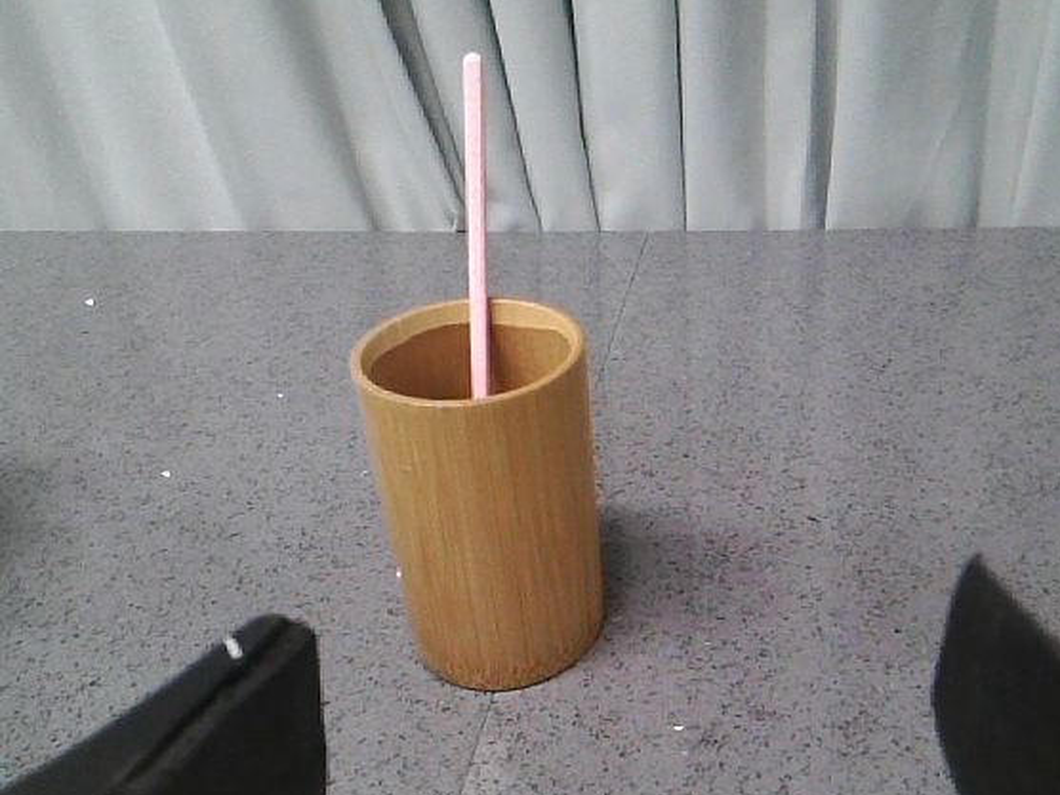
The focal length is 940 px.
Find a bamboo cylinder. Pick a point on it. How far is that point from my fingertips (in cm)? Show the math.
Where the fingertips would meet: pixel (628, 675), depth ≈ 11.7 cm
Bamboo cylinder: pixel (485, 479), depth ≈ 30.7 cm
Ahead = object depth - fingertip depth = 30.7 - 11.7 = 19.0 cm
Right of the fingertips ≈ -4.2 cm
Down from the fingertips ≈ -1.2 cm
Straight-line distance = sqrt(ahead^2 + right^2 + down^2) = sqrt(19.0^2 + (-4.2)^2 + (-1.2)^2) = 19.5 cm
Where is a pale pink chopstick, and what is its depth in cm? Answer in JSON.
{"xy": [471, 67], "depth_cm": 33.8}
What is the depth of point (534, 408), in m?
0.302
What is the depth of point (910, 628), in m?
0.376
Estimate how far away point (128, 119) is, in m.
0.778
